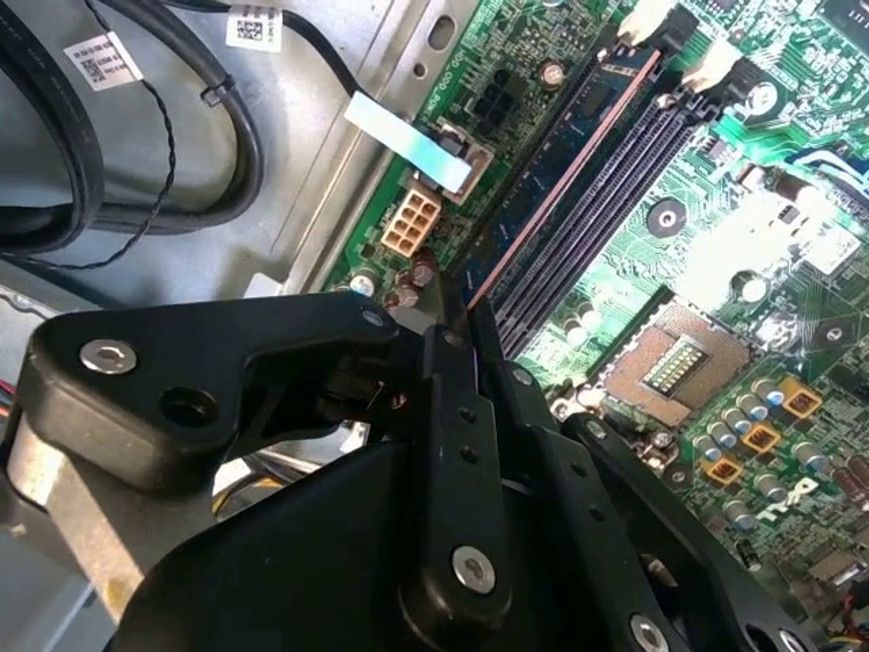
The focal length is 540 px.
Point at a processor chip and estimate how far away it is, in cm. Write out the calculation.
Location: (671, 370)
Edges: (634, 406), (715, 325)
Size in pixels = √((715 - 634)² + (406 - 325)²) = 115 px
Actual size ≈ 3.9 cm
Depth = focal length × actual size / size in pixels = 540 × 3.9 / 115 = 18.3 cm
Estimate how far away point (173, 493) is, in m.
0.066
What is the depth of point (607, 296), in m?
0.176
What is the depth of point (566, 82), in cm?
14.5
